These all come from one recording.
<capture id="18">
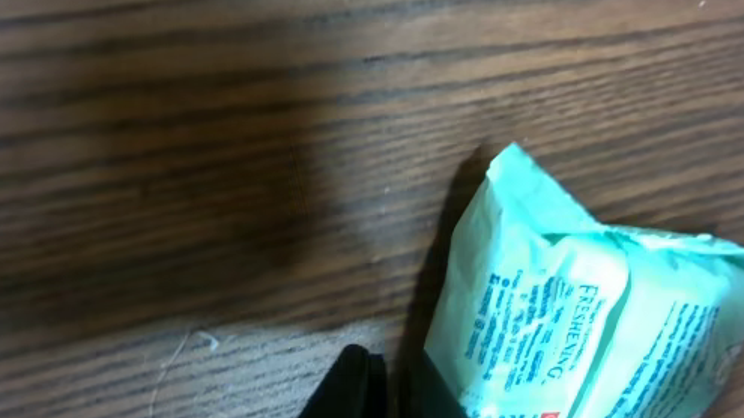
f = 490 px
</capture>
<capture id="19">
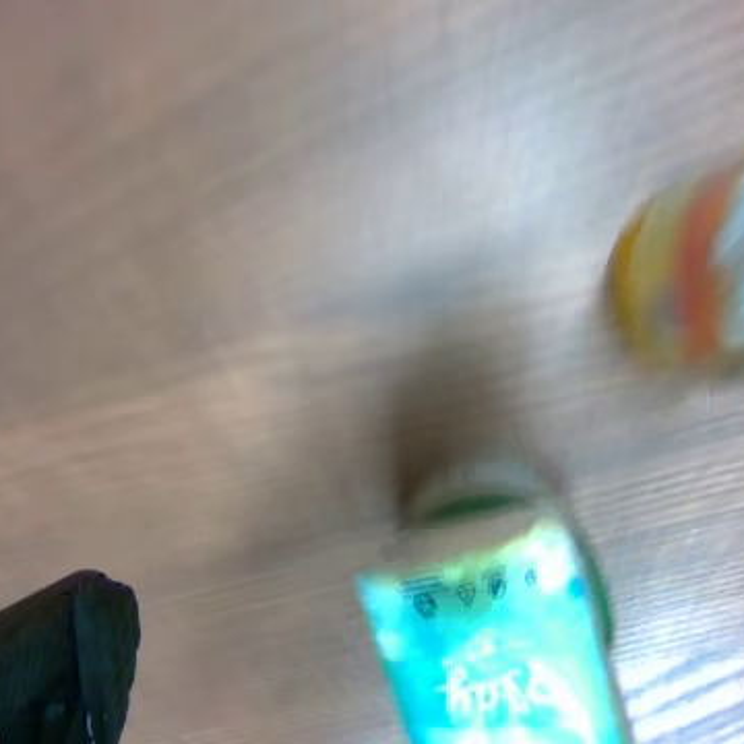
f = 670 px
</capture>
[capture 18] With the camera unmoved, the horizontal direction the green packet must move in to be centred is left.
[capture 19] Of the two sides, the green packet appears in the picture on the right.
